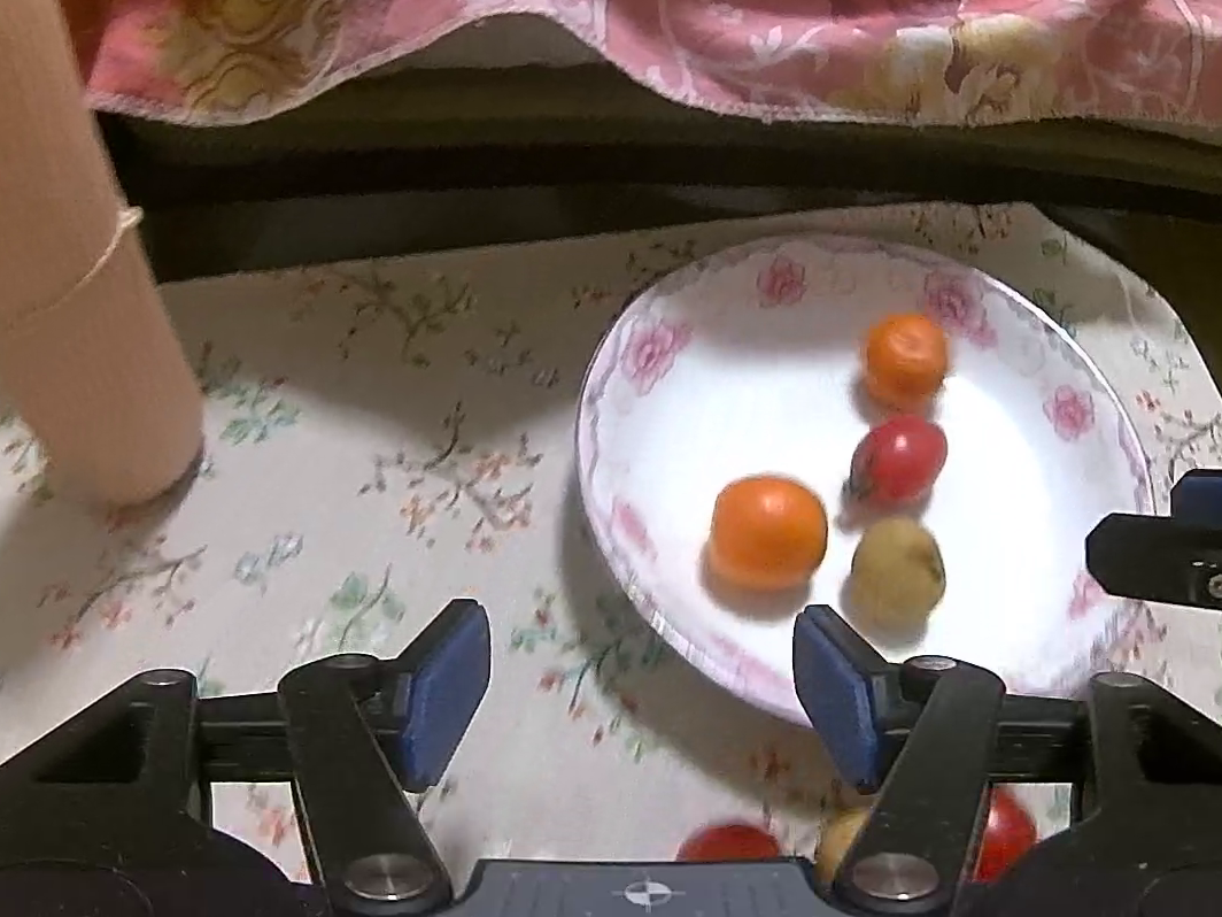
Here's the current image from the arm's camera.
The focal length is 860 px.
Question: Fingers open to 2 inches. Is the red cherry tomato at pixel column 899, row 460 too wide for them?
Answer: No.

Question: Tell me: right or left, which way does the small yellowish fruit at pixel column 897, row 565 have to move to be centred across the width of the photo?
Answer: left

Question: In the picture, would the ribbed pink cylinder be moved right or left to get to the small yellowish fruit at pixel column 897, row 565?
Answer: right

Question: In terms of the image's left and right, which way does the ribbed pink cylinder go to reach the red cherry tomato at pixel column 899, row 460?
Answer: right

